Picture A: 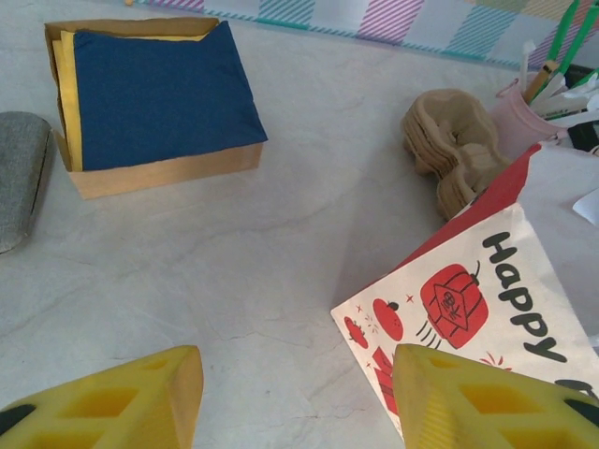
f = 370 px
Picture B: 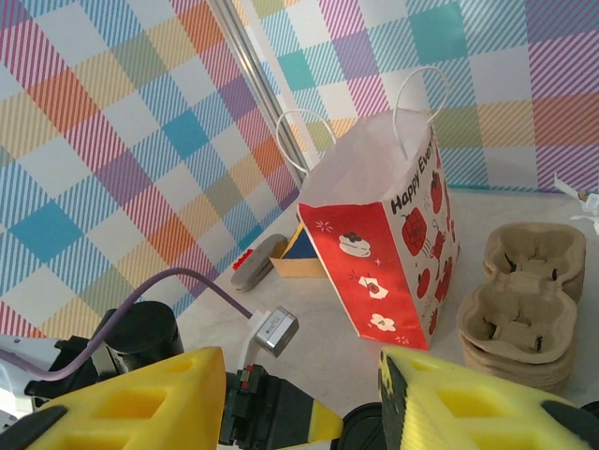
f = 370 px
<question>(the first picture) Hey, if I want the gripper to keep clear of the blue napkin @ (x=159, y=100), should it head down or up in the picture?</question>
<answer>down</answer>
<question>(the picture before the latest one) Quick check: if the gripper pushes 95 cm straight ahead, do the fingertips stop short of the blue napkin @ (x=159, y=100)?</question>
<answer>no</answer>
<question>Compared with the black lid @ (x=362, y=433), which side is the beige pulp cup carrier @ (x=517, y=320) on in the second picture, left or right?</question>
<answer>right</answer>
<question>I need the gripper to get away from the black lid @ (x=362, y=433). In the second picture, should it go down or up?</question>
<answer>up</answer>
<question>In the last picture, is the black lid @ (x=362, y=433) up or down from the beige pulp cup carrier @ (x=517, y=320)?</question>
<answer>down</answer>
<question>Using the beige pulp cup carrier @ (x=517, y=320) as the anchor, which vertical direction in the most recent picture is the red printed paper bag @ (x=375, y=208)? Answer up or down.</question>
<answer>up</answer>
